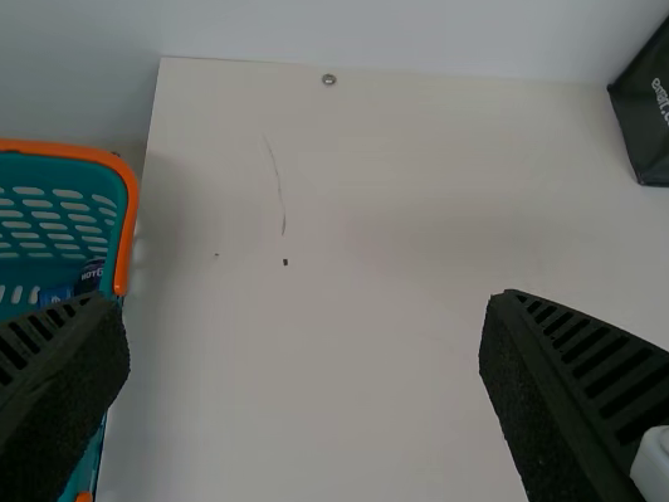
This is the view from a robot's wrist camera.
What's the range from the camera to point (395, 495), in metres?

Roughly 0.350 m.

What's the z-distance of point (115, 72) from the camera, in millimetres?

Its depth is about 512 mm.

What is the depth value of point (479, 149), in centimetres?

I'd estimate 49.1 cm.

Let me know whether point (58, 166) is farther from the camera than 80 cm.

No

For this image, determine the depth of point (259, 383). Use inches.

14.7 in, roughly.

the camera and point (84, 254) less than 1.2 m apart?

Yes

